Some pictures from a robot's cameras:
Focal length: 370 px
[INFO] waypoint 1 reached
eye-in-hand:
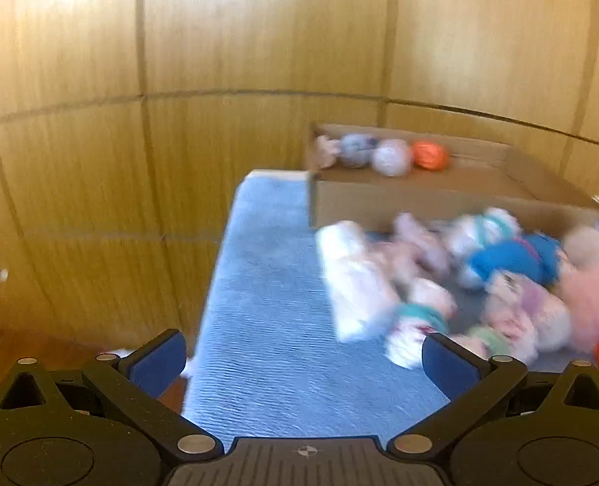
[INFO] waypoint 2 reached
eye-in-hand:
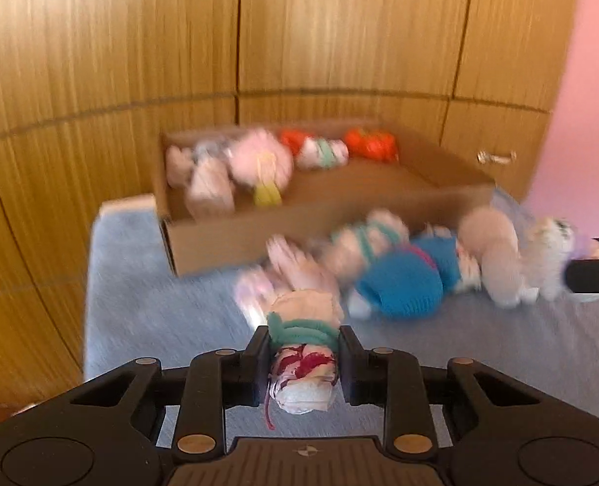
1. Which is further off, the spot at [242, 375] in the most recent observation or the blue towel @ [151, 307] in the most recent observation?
the blue towel @ [151, 307] in the most recent observation
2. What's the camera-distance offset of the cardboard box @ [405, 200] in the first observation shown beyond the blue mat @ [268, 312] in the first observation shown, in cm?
4.9 centimeters
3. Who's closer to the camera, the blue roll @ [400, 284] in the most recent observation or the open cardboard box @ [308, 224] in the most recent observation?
the blue roll
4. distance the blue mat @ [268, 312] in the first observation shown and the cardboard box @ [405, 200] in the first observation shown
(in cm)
15.2 centimeters
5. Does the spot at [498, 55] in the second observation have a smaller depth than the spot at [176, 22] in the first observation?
no
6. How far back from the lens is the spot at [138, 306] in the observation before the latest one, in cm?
72.2 centimeters
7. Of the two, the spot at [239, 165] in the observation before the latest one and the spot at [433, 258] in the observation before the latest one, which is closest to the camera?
the spot at [433, 258] in the observation before the latest one
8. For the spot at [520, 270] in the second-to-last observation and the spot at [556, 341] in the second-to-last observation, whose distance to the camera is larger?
the spot at [520, 270] in the second-to-last observation
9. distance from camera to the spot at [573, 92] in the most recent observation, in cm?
59.7 centimeters
